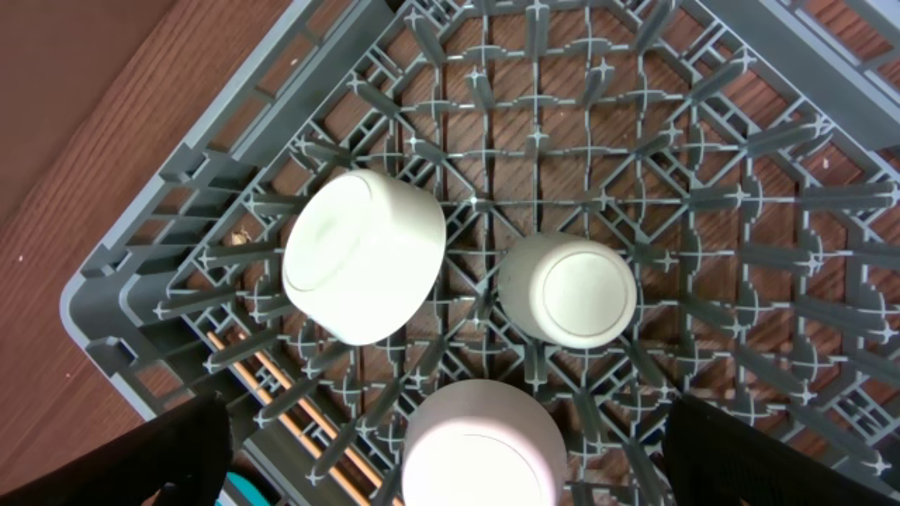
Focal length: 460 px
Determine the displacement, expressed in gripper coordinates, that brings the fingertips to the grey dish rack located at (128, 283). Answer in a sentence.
Move 9.9 inches left, 4.0 inches down and 9.5 inches forward.
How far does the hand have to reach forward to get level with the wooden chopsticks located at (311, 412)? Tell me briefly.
Close to 8.5 inches.
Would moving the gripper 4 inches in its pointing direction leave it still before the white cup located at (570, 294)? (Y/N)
Y
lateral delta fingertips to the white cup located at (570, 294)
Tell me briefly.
Just about 2.6 inches right.
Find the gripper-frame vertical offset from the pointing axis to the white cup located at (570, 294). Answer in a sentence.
The TCP, moving up or down in the gripper's own frame to center on the white cup located at (570, 294), needs to go 2.0 inches down.
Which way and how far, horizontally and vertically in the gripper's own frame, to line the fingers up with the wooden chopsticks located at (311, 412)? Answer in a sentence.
Move 4.5 inches left and 8.2 inches down.
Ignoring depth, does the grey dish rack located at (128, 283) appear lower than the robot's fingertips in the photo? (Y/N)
N.
